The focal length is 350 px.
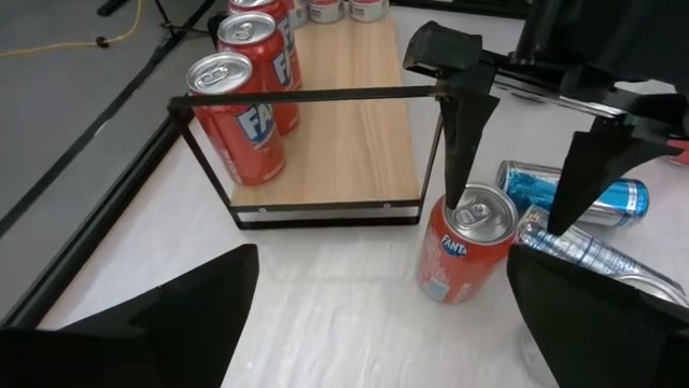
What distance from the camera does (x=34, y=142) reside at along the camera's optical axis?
1771 millimetres

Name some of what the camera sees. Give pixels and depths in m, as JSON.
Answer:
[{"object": "shelf", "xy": [335, 140], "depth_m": 0.402}, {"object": "upright red can", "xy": [464, 243], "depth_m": 0.243}]

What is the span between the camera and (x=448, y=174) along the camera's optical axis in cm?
22.1

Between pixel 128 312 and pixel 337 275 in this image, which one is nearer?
pixel 128 312

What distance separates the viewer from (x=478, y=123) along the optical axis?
0.201 metres

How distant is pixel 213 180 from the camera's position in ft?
1.058

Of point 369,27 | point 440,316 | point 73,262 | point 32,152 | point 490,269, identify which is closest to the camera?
point 490,269

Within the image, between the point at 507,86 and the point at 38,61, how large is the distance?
295.5 centimetres

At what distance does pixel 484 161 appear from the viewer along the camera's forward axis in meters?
0.435

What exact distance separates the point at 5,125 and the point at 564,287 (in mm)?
2625

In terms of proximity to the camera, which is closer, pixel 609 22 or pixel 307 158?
pixel 609 22

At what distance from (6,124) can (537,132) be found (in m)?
2.536

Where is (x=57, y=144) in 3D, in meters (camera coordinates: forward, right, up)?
(1.752, -1.474, 0.269)

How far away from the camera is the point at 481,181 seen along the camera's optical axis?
41.8 cm

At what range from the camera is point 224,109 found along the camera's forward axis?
0.913ft

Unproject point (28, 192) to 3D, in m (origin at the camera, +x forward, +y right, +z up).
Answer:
(1.594, -1.476, 0.026)

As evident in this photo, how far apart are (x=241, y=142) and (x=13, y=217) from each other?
184.0 centimetres

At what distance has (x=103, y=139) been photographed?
175.7cm
